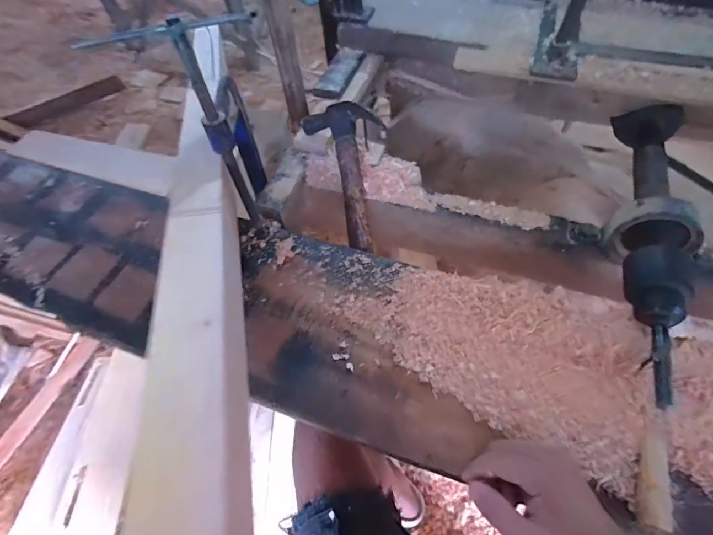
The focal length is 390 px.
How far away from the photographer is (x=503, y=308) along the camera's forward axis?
1.528 feet

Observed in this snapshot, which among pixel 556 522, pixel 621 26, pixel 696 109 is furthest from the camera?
pixel 621 26

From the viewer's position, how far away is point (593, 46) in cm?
58.9

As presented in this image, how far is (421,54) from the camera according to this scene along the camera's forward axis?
0.68 metres

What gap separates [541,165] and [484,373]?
2.478 ft

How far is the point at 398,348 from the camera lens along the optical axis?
460 mm

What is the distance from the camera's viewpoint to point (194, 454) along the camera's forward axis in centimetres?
21.9

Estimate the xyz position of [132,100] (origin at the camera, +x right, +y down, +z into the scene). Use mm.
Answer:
(-1127, -840, 1975)

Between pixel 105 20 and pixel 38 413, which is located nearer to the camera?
pixel 38 413

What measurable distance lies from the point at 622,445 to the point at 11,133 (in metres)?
2.17

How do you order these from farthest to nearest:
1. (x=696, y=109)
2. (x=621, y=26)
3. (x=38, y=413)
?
(x=38, y=413) → (x=621, y=26) → (x=696, y=109)

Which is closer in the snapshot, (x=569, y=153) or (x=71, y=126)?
(x=569, y=153)

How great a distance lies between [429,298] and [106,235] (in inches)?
18.37

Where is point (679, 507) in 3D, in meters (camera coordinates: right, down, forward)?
(0.299, 0.222, 0.362)

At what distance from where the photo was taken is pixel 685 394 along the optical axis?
0.41m

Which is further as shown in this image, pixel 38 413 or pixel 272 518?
pixel 38 413

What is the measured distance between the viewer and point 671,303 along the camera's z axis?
42.0 centimetres

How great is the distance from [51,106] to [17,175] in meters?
1.49

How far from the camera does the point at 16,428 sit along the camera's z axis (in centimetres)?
107.8

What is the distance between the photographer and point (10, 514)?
0.95 metres

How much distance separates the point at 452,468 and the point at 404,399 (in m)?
0.08

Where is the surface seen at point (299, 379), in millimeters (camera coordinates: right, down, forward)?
(-65, 127, 444)

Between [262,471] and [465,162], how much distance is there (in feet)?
2.86
